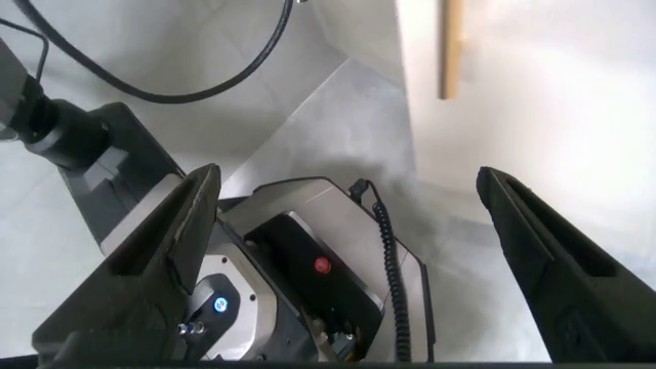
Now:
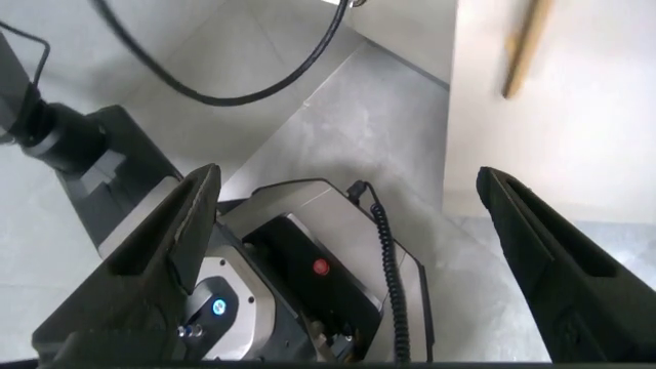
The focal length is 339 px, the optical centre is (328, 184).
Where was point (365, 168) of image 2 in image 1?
[367, 167]
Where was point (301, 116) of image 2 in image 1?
[303, 113]
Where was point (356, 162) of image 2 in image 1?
[358, 160]
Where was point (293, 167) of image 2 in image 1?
[294, 165]
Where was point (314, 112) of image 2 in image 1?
[316, 109]
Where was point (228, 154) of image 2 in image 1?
[230, 151]
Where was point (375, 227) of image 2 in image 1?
[377, 225]
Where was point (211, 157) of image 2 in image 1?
[214, 154]
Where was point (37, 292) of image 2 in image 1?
[41, 288]
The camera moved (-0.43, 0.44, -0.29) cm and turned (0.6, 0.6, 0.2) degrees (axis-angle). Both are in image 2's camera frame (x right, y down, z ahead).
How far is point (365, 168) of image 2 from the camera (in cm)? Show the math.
In image 1: (367, 167)
Lens distortion: small
Corrected for the turn = (367, 167) rotated by (-0.6, -0.6, -0.2) degrees = (363, 170)
Parallax in x = 363 - 365 = -2 px, too small to triangulate
Estimated depth ≈ 88.6 cm
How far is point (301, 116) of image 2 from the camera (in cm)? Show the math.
In image 1: (303, 113)
Lens distortion: small
Corrected for the turn = (303, 113) rotated by (-0.6, -0.6, -0.2) degrees = (299, 117)
Parallax in x = 299 - 301 = -2 px, too small to triangulate
Estimated depth ≈ 99.5 cm
